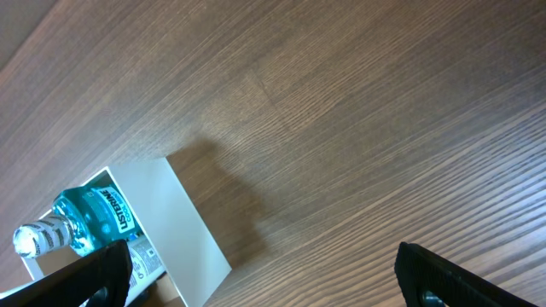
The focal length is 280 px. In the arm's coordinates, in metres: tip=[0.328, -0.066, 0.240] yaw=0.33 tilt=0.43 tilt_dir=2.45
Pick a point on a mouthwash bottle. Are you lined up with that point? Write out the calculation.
Mouthwash bottle: pixel (91, 221)
Going straight down, the gripper lands at: (319, 168)
Error right in the picture ≈ -0.212 m
Error up in the picture ≈ -0.044 m
Picture right, in the arm's axes = (cos(yaw), sin(yaw)) = (cos(0.33), sin(0.33)) = (0.946, 0.324)
Picture up, in the arm's axes = (-sin(yaw), cos(yaw)) = (-0.324, 0.946)
Move = error right × picture right + error up × picture up = -0.212 × (0.946, 0.324) + (-0.044) × (-0.324, 0.946) = (-0.186, -0.110) m
Goal = tip + move = (0.328, -0.066) + (-0.186, -0.110) = (0.142, -0.176) m
Distance to move = √((-0.186)² + (-0.110)²) = 0.216 m
Lined up (within 0.02 m)? 0.216 ≥ 0.02, so no
